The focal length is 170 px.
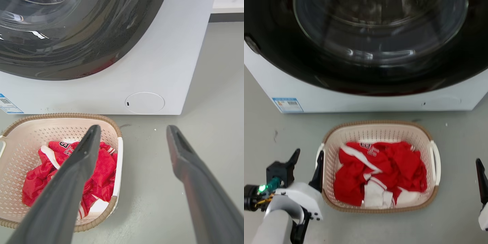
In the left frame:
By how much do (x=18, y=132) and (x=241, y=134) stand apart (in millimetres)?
642

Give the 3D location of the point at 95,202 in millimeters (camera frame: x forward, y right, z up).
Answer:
(454, -72, -214)

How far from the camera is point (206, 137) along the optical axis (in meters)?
0.51

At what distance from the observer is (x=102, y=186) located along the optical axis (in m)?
0.42

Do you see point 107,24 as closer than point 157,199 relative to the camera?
Yes

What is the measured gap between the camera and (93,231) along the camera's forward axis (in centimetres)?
43.0

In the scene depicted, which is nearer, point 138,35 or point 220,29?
point 138,35

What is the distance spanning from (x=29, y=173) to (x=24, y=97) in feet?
0.75

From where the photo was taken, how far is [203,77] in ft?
2.09

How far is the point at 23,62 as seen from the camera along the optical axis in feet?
1.17

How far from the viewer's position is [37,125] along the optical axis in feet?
1.53

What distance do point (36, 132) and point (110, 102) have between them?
0.743 ft

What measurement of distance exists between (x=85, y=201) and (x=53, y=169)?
4.73 inches

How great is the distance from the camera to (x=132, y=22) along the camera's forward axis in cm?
25.0

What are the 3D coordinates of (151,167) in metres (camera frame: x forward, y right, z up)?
(0.486, 0.085, -0.133)

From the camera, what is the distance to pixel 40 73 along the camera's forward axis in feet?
1.22

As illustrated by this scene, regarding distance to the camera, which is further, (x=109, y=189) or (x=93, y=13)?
(x=109, y=189)

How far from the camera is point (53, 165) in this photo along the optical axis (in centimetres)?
45.1

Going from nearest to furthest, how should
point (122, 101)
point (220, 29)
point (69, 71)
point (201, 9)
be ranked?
1. point (201, 9)
2. point (69, 71)
3. point (122, 101)
4. point (220, 29)

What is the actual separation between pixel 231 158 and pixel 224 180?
71 millimetres

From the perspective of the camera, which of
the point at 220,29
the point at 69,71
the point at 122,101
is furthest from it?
the point at 220,29

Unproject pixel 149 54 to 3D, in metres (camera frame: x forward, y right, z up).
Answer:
(0.345, 0.057, 0.140)

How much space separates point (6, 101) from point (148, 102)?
0.46 meters
